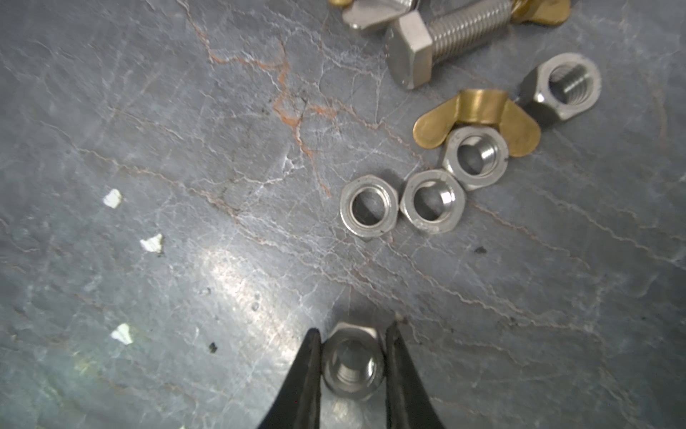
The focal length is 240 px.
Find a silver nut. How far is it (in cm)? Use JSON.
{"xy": [475, 145], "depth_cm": 10.6}
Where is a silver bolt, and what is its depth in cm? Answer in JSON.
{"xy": [420, 45], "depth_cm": 9.0}
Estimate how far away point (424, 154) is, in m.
0.110
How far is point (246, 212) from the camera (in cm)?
11.3
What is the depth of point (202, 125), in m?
0.118
